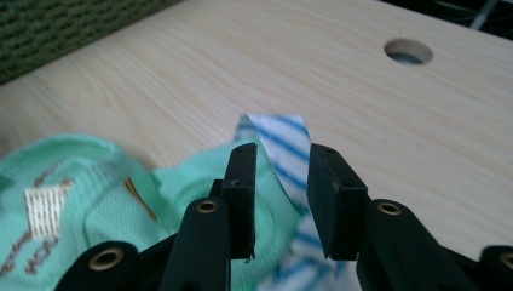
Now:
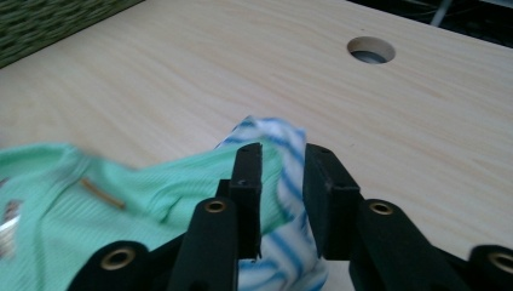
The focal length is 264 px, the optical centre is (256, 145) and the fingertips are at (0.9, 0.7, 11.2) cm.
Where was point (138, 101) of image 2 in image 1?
[184, 89]
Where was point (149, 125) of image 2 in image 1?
[194, 112]
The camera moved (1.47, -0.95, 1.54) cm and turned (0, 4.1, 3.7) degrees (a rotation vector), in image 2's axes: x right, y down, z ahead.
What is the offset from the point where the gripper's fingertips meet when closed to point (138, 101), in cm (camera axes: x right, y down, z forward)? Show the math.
In image 1: (184, 89)
Lens distortion: small
With the camera's turn undone = (184, 89) rotated by (0, -4.1, -3.7) degrees = (160, 93)
Disparity in x = 160 − 138 = 22 px
Pixels from centre = 160 − 256 = -96 px
Depth = (focal length × move right − pixels from centre × move ahead) ÷ disparity = (264 × 1.47 − (-96) × 1.54) ÷ 22 = (388.08 − (-147.84)) ÷ 22 = 535.92 ÷ 22 = 24.4 cm
Right of the camera = (x − centre x) × depth ÷ focal length = (138 − 256) × 24.4 ÷ 264 = -10.9 cm
Down from the camera = (y − centre y) × depth ÷ focal length = (101 − 145) × 24.4 ÷ 264 = -4.1 cm
From the fingertips = (right, down, depth) − fingertips = (-10.9, -4.1, 24.4) − (0.9, 0.7, 11.2) = (-11.8, -4.8, 13.2) cm
Between the fingers? no
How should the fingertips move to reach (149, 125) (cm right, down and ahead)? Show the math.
In image 1: (194, 112)
Lens distortion: small
With the camera's turn undone = (194, 112) rotated by (0, -4.1, -3.7) degrees = (172, 116)
Disparity in x = 172 − 149 = 23 px
Pixels from centre = 172 − 256 = -84 px
Depth = (focal length × move right − pixels from centre × move ahead) ÷ disparity = (264 × 1.47 − (-84) × 1.54) ÷ 23 = (388.08 − (-129.36)) ÷ 23 = 517.44 ÷ 23 = 22.5 cm
Right of the camera = (x − centre x) × depth ÷ focal length = (149 − 256) × 22.5 ÷ 264 = -9.1 cm
Down from the camera = (y − centre y) × depth ÷ focal length = (125 − 145) × 22.5 ÷ 264 = -1.7 cm
From the fingertips = (right, down, depth) − fingertips = (-9.1, -1.7, 22.5) − (0.9, 0.7, 11.2) = (-10.0, -2.4, 11.3) cm
Between the fingers? no
